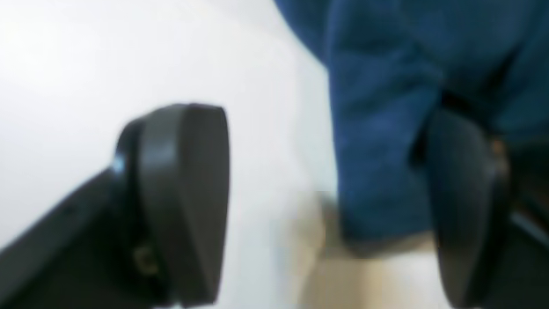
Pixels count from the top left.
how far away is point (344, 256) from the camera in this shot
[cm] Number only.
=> 15.1
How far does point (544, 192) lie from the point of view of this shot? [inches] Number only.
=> 3.0
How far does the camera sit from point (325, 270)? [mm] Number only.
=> 150
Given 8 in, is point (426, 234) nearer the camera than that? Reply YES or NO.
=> YES.
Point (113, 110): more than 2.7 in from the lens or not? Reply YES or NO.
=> YES.
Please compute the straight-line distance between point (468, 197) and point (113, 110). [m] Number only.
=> 0.113
